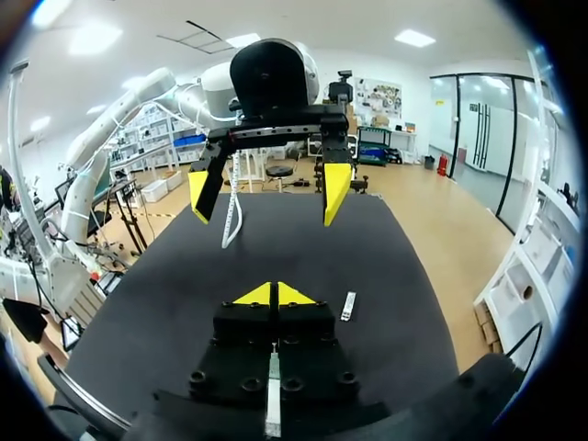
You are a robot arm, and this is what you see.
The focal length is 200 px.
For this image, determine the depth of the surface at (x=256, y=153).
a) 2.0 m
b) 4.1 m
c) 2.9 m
c
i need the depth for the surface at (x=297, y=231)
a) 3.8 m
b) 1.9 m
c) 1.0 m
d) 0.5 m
d
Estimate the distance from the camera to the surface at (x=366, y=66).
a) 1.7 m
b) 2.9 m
b
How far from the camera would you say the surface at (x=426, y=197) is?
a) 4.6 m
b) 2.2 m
b
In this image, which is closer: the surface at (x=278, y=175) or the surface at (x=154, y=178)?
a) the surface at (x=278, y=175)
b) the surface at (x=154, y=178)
a
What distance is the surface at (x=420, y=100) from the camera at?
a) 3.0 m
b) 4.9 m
a
